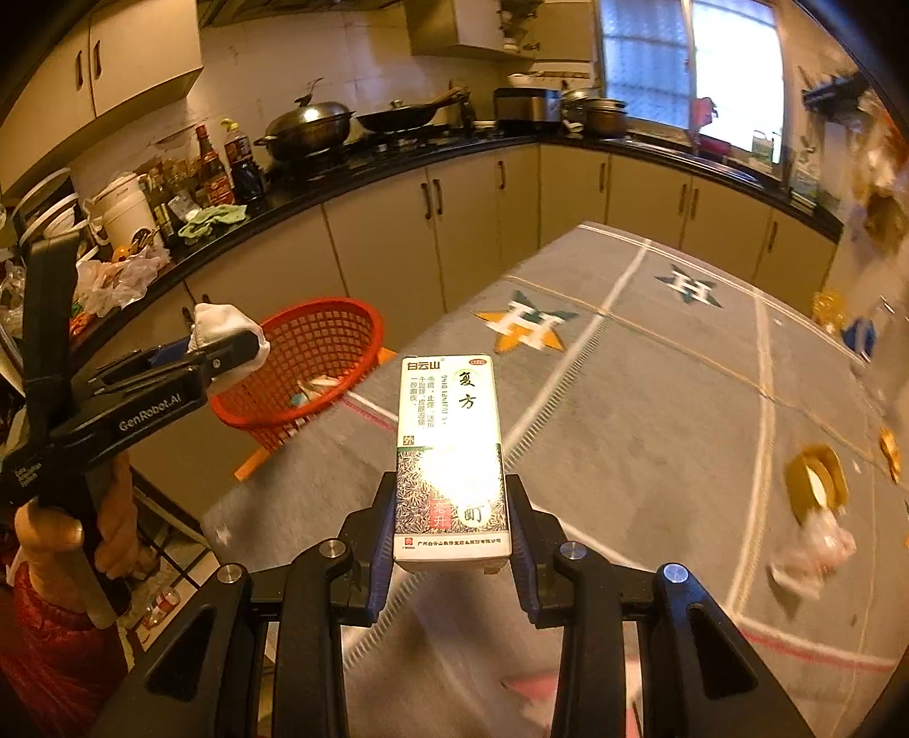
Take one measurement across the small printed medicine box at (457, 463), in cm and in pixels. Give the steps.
Actual size: about 3.3 cm
Opposite edges: (396, 463), (503, 463)
Size in the image = 503 - 396 = 107 px
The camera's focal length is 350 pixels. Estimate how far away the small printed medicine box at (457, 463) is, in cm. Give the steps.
Depth = focal length * actual size / size in the image = 350 * 3.3 / 107 = 10.8 cm
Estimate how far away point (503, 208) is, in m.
1.322
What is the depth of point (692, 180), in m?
0.932
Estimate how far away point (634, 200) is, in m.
1.174
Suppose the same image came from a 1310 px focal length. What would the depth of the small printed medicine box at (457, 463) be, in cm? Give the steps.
Depth = focal length * actual size / size in the image = 1310 * 3.3 / 107 = 40.4 cm
